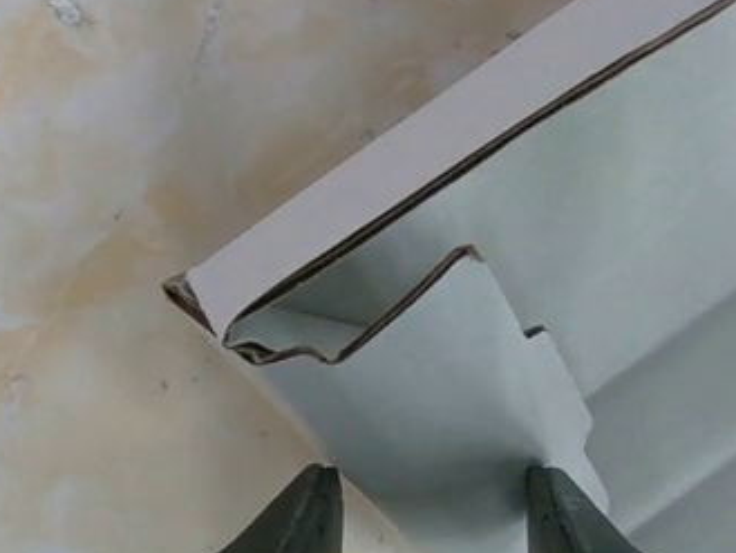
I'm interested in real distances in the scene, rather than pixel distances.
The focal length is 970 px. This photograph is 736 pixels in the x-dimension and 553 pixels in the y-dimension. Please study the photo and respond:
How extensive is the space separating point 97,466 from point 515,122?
0.302ft

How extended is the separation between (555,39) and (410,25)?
0.06 metres

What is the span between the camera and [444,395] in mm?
123

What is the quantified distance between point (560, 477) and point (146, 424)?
70 mm

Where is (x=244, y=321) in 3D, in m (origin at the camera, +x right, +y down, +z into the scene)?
(-0.014, 0.005, 0.112)

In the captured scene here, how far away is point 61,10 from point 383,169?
2.71 inches

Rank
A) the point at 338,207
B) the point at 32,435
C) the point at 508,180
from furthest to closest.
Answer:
the point at 32,435, the point at 508,180, the point at 338,207

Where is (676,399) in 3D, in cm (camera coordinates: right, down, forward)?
(5.4, 2.2, 16.5)

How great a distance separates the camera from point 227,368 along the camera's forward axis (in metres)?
0.17

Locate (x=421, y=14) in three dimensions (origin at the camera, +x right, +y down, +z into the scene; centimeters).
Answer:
(1.0, -4.6, 17.5)

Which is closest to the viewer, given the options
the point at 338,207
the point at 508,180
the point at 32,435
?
the point at 338,207

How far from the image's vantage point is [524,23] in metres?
0.18

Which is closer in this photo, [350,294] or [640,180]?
[350,294]

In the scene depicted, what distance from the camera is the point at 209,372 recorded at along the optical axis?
0.543 feet

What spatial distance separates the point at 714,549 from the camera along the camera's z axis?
0.502 feet

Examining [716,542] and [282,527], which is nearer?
[282,527]

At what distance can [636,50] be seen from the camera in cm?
11.2

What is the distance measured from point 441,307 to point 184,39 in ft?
0.24

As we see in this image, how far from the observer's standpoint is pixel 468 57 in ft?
0.58

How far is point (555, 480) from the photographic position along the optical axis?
5.23 inches

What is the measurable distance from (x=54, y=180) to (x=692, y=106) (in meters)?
0.10

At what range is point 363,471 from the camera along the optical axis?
12.7 centimetres

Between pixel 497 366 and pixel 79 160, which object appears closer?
pixel 497 366
